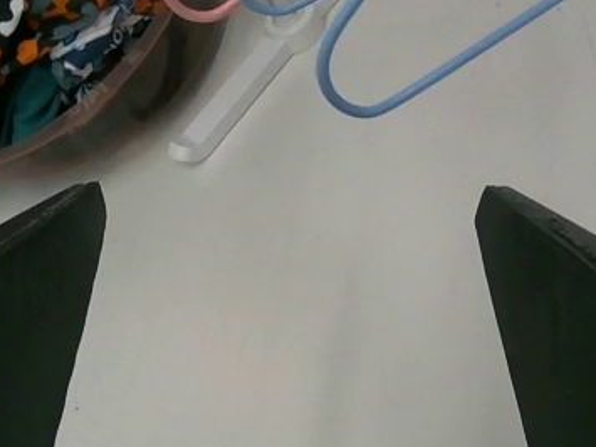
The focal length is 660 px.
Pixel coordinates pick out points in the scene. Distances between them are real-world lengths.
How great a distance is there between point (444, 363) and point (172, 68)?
50.4cm

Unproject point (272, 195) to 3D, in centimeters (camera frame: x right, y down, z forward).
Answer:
(-2.4, -3.0, 59.6)

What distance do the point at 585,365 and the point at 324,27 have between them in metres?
0.640

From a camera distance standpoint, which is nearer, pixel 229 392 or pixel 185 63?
pixel 229 392

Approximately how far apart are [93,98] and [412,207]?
1.024ft

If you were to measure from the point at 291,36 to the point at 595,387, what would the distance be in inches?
24.26

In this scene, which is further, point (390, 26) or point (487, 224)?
point (390, 26)

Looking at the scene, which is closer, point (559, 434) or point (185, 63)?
point (559, 434)

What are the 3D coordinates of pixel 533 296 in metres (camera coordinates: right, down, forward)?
(0.042, 0.012, 0.117)

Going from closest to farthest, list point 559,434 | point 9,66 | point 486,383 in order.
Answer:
point 559,434 < point 486,383 < point 9,66

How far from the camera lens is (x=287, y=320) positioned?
51.6 centimetres

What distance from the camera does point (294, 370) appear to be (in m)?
0.488

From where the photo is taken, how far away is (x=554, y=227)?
0.110m

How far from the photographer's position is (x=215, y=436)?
48.5cm

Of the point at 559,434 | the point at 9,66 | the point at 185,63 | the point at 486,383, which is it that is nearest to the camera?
the point at 559,434

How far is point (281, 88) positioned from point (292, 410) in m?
0.341

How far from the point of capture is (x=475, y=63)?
1.918ft

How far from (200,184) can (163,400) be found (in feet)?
0.712

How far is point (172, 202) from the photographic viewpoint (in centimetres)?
64.5

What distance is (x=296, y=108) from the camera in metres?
0.647

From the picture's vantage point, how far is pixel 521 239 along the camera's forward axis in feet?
0.398

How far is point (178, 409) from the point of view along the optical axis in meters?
0.511

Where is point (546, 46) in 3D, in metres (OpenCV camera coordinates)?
(0.221, -0.159, 0.562)
